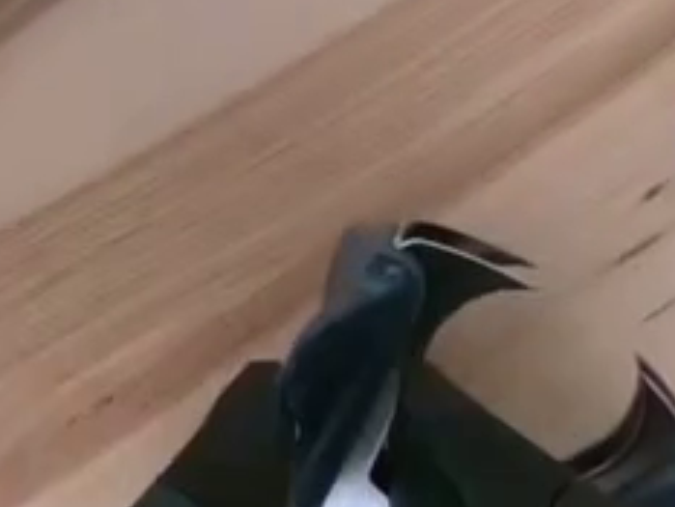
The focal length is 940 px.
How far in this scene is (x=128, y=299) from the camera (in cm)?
12.8

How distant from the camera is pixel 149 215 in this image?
0.128 metres

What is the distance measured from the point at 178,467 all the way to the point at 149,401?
53mm

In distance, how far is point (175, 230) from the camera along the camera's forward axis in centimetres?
12.8

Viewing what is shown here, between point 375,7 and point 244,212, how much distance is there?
0.107 ft

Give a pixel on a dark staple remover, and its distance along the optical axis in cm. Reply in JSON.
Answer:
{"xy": [401, 276], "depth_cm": 11.4}

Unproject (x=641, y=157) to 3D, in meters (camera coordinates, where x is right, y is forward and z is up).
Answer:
(0.040, 0.127, 0.013)

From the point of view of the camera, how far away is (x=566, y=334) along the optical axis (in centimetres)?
12.7

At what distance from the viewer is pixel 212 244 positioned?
128 mm

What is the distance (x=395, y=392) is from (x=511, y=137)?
4.3cm

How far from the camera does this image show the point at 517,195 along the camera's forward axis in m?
0.127

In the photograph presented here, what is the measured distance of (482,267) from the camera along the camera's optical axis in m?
0.127

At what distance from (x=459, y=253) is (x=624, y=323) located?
0.077 ft

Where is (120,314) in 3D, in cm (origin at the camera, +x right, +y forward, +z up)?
(-3.0, 12.8, -0.8)

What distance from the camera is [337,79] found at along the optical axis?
12.7cm
